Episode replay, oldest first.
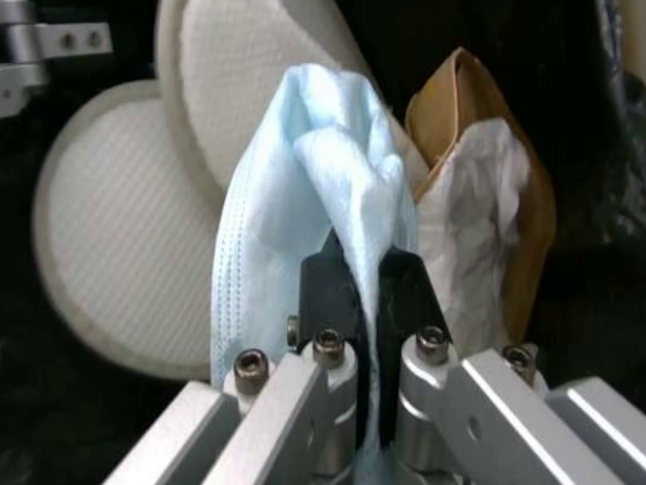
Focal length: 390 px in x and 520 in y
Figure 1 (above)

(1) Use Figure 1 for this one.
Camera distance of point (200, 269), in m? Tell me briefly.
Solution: In camera coordinates, point (200, 269) has a depth of 0.203 m.
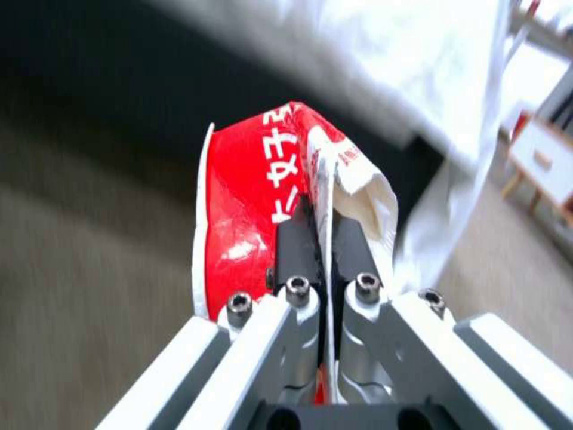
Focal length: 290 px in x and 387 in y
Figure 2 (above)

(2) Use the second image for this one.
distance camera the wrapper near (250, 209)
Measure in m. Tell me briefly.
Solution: The depth of the wrapper near (250, 209) is 0.143 m.
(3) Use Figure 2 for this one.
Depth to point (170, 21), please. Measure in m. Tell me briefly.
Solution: Looking through the camera, point (170, 21) is about 0.365 m away.
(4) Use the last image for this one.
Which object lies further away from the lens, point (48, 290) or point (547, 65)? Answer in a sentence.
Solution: Out of point (48, 290) and point (547, 65), the one further from the camera is point (547, 65).
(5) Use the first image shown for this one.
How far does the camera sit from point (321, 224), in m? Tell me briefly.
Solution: The z-distance from the camera to point (321, 224) is 0.132 m.
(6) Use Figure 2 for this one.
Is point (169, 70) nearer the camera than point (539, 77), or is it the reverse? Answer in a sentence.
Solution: Of point (539, 77) and point (169, 70), the one nearer the lens is point (169, 70).
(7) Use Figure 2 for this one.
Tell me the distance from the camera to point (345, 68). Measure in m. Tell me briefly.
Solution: Looking through the camera, point (345, 68) is about 0.348 m away.
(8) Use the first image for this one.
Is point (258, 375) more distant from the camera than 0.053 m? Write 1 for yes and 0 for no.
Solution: 1
